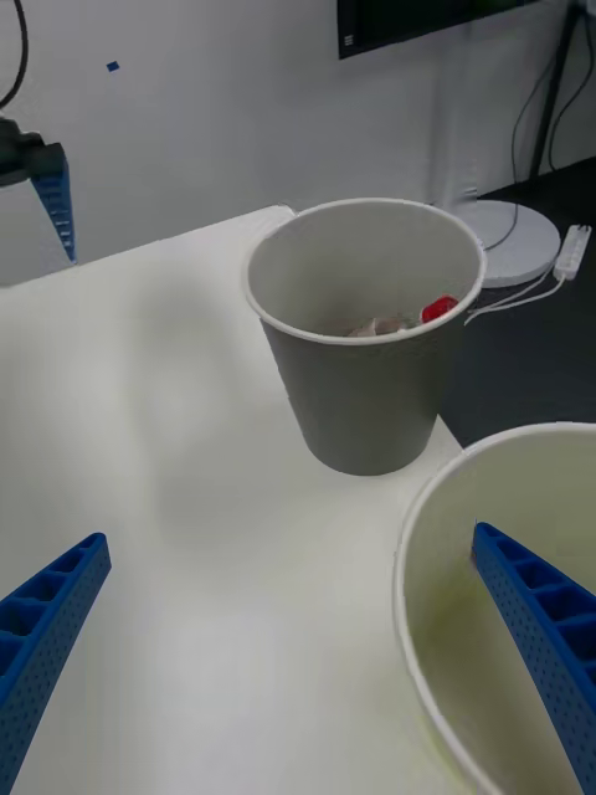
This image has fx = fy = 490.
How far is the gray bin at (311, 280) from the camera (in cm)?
51.5
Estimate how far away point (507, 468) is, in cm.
30.0
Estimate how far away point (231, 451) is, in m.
0.596
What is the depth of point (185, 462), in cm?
59.5
